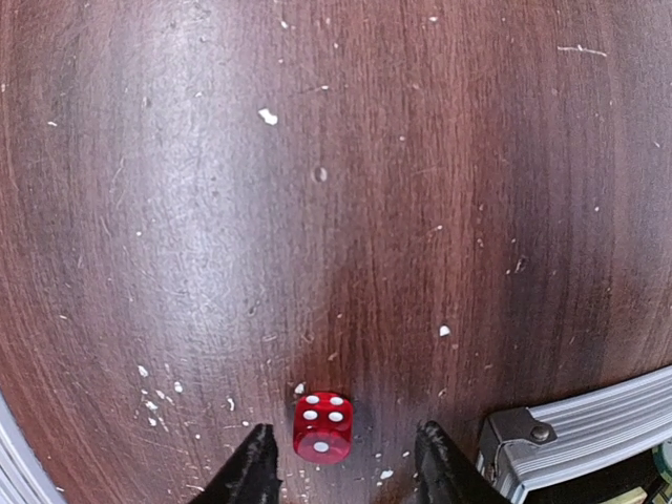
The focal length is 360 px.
depth of the tiny red die at (322, 427)
(in centimetres) Answer in a sentence.
The tiny red die at (322, 427) has a depth from the camera of 9.0 centimeters.

I'm wondering how far the tiny red die at (322, 427) is from the surface at (557, 80). (in centimetres) Answer in a sentence.
The surface at (557, 80) and the tiny red die at (322, 427) sit about 11.4 centimeters from each other.

In this photo, does the surface at (447, 16) lie less than 4.4 centimeters from the point the shot was taken from?
nope

How far away does the surface at (512, 164) sit from the point where this was shot, in centimetres? Answer in a sentence.
The surface at (512, 164) has a depth from the camera of 8.2 centimeters.

What's the camera's distance to the surface at (174, 29), in centimetres? Answer in a sentence.
The photo places the surface at (174, 29) at a depth of 7.4 centimeters.

Tell me the distance from the viewpoint to the surface at (560, 191). (in centimetres) Tell me briefly.
The surface at (560, 191) sits 8.4 centimeters from the camera.

Looking at this photo, what's the depth of the surface at (557, 80), in centimetres? Answer in a sentence.
The estimated depth of the surface at (557, 80) from the camera is 7.6 centimeters.

Could you estimate how far the surface at (612, 253) is from the camera, in centimetres? Answer in a sentence.
The surface at (612, 253) has a depth from the camera of 8.8 centimeters.

